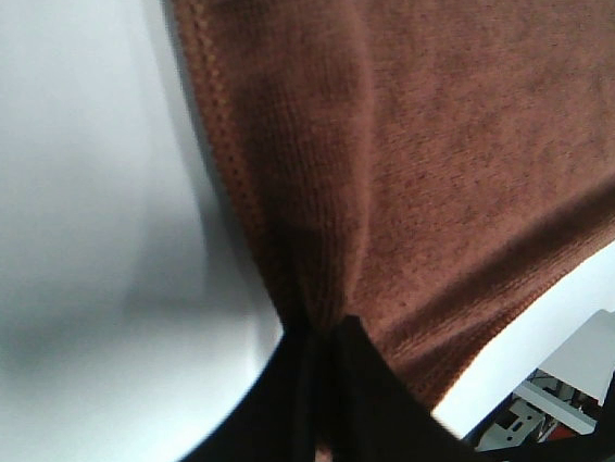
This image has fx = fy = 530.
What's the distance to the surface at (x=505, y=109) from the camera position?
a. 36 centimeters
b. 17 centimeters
b
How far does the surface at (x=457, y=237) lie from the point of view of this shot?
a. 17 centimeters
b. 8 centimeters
a
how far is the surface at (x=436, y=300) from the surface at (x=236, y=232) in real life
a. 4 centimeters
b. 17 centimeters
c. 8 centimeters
c
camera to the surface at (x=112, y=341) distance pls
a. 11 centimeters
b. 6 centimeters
a
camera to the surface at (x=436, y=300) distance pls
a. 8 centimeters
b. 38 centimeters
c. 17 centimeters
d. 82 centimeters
c
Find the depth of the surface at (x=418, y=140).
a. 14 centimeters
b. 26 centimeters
a
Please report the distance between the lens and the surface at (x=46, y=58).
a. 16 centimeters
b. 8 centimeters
b
